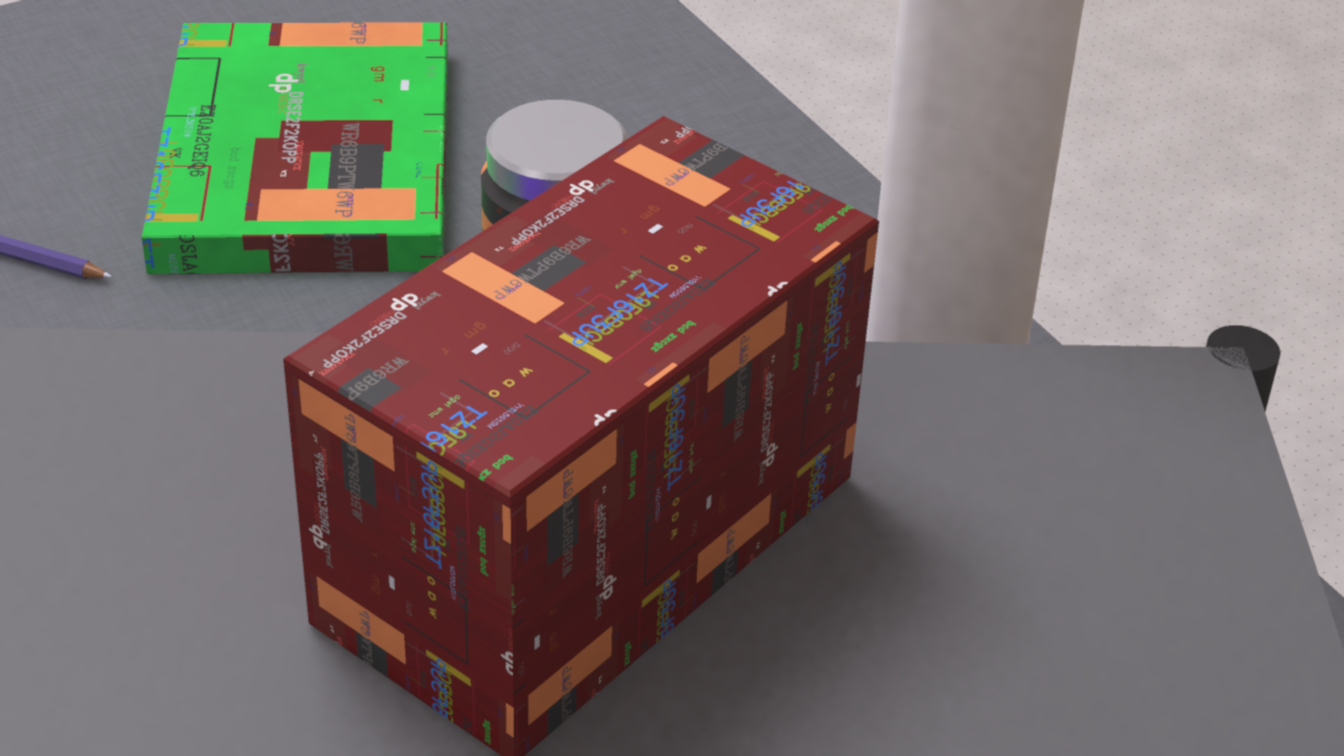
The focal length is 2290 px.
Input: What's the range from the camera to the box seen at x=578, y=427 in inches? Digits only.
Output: 17.6
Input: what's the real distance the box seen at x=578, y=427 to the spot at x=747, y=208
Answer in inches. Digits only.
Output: 3.3
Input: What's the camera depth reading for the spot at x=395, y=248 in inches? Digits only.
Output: 41.6
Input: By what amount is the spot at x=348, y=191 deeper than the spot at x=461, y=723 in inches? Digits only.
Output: 23.1
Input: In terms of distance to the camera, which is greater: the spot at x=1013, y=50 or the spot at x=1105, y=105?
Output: spot at x=1105, y=105
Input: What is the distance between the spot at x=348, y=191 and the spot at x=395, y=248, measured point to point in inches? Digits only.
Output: 1.7
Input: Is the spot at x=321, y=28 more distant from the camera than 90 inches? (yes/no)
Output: No.
